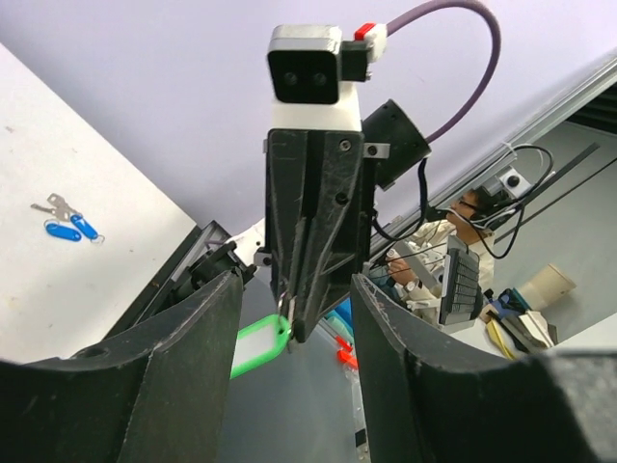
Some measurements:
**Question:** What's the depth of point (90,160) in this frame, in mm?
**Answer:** 685 millimeters

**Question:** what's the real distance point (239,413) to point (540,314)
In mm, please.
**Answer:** 2664 millimeters

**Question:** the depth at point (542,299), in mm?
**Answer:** 2704 millimeters

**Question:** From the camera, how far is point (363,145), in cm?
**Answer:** 23.5 centimeters

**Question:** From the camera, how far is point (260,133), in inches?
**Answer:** 31.6 inches

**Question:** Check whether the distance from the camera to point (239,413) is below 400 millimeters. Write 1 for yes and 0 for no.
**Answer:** 0

